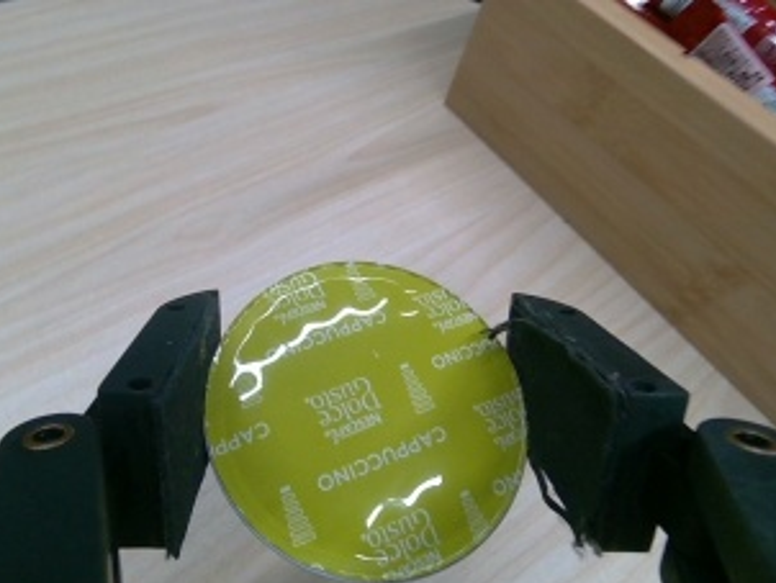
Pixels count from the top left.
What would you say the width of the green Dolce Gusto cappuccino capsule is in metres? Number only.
0.048
